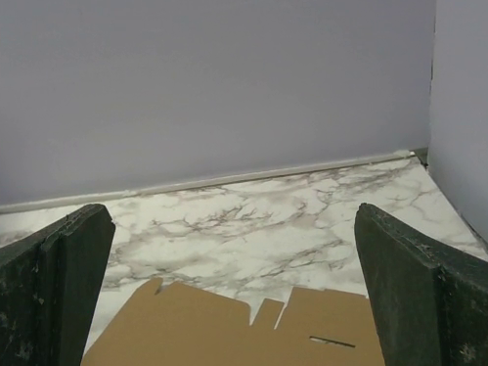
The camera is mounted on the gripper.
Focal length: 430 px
What's the distance between the gripper's fingertips and the cardboard at (178, 343)?
Answer: The distance separating the cardboard at (178, 343) from the fingertips is 39.4 cm.
